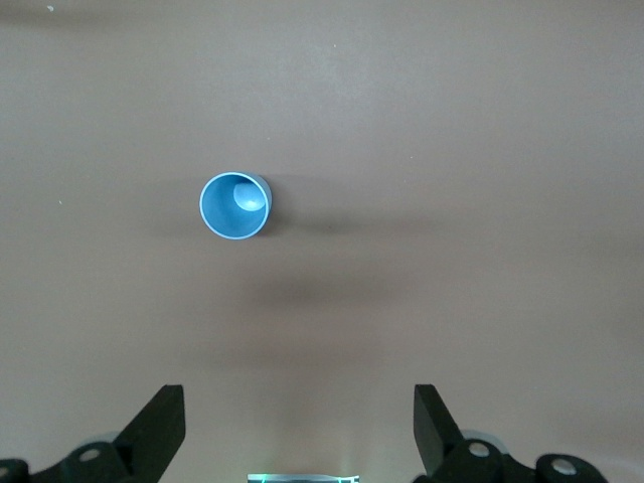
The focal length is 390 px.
Prompt: Assess if the point at (384, 392) is at a larger distance from the camera than the point at (229, 93).
1) No 2) Yes
Response: 2

Prompt: Need depth of the point at (335, 176) from the camera.
1) 105.2 cm 2) 53.8 cm
Response: 2

Prompt: Can you tell how far the point at (291, 150) is from the camera?
1) 52.8 cm 2) 30.9 cm
Response: 1

Prompt: Would you say the point at (213, 374) is behind the point at (570, 130), depth-wise, from the camera's view?
1) No 2) Yes
Response: 2

Prompt: Depth of the point at (103, 365) from the viewer?
1) 14.4 cm 2) 38.6 cm 3) 63.4 cm 4) 23.6 cm
Response: 3

